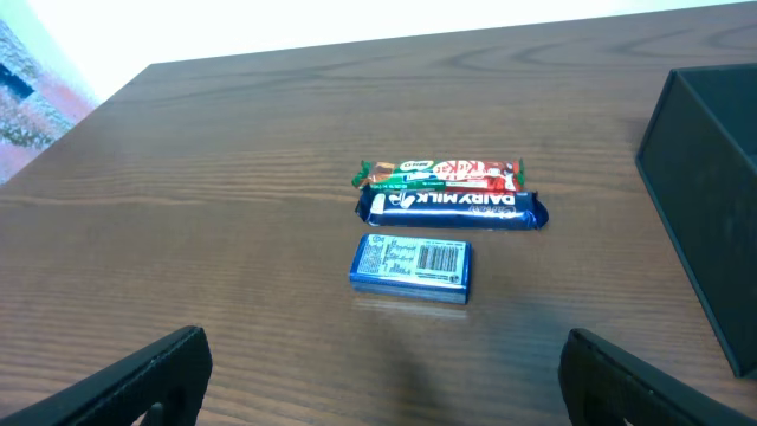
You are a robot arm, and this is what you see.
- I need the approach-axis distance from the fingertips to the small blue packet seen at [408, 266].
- In the pointing direction, the distance still to close between the jaws and the small blue packet seen at [408, 266] is 138 millimeters.
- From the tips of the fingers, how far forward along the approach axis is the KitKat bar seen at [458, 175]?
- In the gripper's forward direction, the gap from the tips to the KitKat bar seen at [458, 175] measures 220 millimeters.
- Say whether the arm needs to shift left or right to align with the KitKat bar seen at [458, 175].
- To grasp the KitKat bar seen at [458, 175], the jaws have to slide right.
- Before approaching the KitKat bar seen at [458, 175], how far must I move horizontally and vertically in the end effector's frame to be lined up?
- Aligning the claw with the KitKat bar seen at [458, 175] in the gripper's frame takes 62 millimeters to the right and 37 millimeters down.
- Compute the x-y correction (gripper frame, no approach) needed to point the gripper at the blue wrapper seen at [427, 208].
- Aligning the claw with the blue wrapper seen at [427, 208] in the gripper's own frame takes 35 millimeters to the right and 54 millimeters down.
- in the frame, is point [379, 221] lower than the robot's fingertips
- No.
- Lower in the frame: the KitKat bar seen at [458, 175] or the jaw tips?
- In the frame, the jaw tips appear lower than the KitKat bar seen at [458, 175].
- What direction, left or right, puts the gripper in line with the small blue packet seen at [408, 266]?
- The side of the gripper that the small blue packet seen at [408, 266] is on is the right.
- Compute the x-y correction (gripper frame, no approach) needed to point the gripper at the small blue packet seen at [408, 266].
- The alignment correction needed for the small blue packet seen at [408, 266] in gripper coordinates is 18 millimeters to the right and 69 millimeters down.
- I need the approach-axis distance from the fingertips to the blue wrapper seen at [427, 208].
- Measured along the approach axis, the fingertips are short of the blue wrapper seen at [427, 208] by 194 millimeters.
